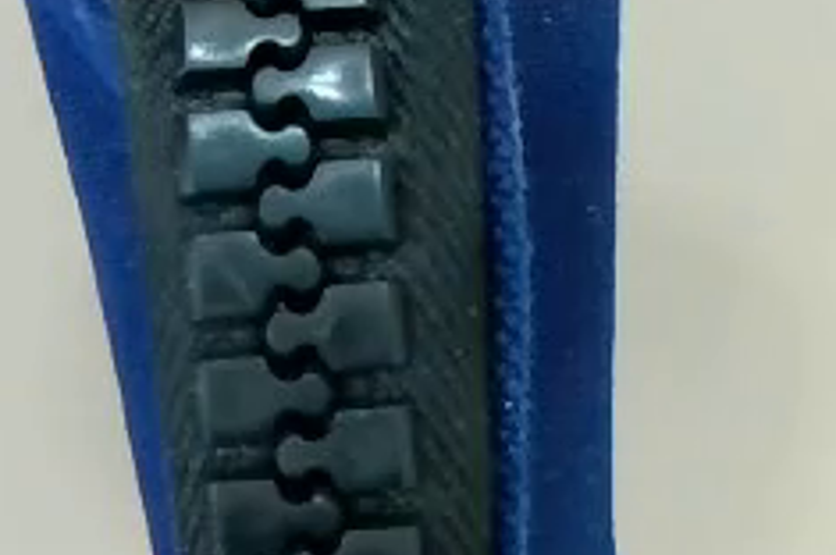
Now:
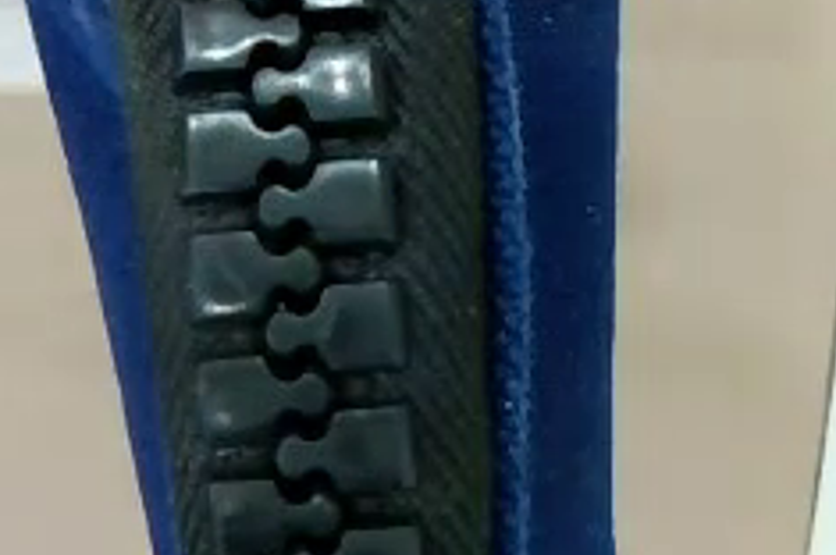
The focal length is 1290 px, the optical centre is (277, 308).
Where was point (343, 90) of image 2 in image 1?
moved
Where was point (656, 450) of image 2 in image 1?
out of view
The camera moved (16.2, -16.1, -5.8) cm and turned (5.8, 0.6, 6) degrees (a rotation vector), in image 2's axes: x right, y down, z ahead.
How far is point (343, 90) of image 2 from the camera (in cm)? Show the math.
In image 1: it moved, so can't triangulate
Depth ~ 6.9 cm
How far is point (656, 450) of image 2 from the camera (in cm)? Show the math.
In image 1: out of view, so can't triangulate
Depth ~ 37.5 cm
